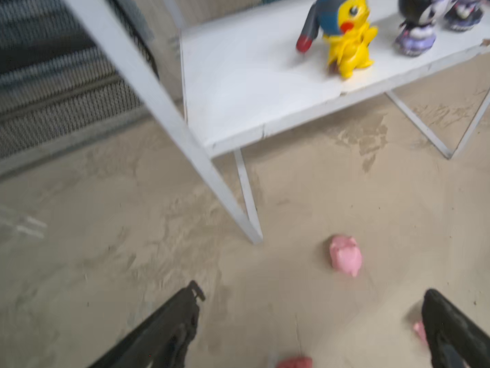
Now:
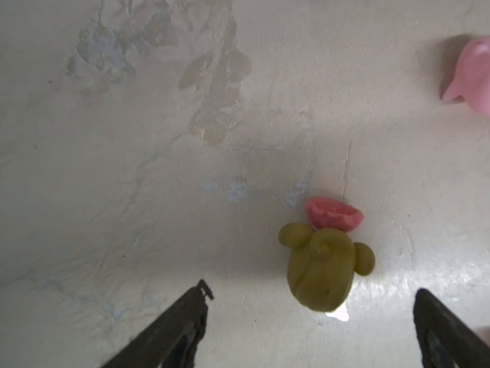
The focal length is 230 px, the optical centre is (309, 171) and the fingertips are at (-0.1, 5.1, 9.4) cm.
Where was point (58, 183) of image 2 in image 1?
out of view
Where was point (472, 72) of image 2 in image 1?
[332, 256]
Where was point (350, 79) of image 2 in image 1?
[285, 275]
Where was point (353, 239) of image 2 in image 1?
out of view
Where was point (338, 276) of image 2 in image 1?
out of view
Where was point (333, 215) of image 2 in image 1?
[292, 367]
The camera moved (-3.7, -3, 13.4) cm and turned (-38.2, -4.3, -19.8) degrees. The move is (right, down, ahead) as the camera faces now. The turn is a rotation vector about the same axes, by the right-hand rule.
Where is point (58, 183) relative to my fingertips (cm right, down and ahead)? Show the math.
Same point in image 1: out of view, so can't triangulate
Depth by eye ≈ 15.5 cm
Right of the camera = (x − centre x) × depth ÷ focal length = (58 − 309) × 15.5 ÷ 230 = -16.9 cm
Down from the camera = (y − centre y) × depth ÷ focal length = (183 − 171) × 15.5 ÷ 230 = 0.8 cm
From the fingertips = (right, down, depth) − fingertips = (-16.9, 0.8, 15.5) − (-0.1, 5.1, 9.4) = (-16.8, -4.3, 6.1) cm
Would the fingertips close on that exact spot? no
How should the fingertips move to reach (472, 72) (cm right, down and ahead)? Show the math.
Same point in image 1: (332, 256)
Lens distortion: small
Without the rotation = (332, 256) rotated by (38.2, 4.3, 19.8) degrees = (346, 106)
Parallax in x = 346 − 472 = -126 px
Pixels from centre = 346 − 309 = 37 px
Depth = (focal length × move right − pixels from centre × move ahead) ÷ parallax = (230 × (-3.7) − 37 × 13.4) ÷ (-126) = (-851 − 495.8) ÷ (-126) = -1346.8 ÷ (-126) = 10.7 cm
Right of the camera ≈ 7.6 cm
Down from the camera ≈ -4.3 cm
From the fingertips = (right, down, depth) − fingertips = (7.6, -4.3, 10.7) − (-0.1, 5.1, 9.4) = (7.7, -9.4, 1.3) cm
Would the fingertips close on that exact spot? no
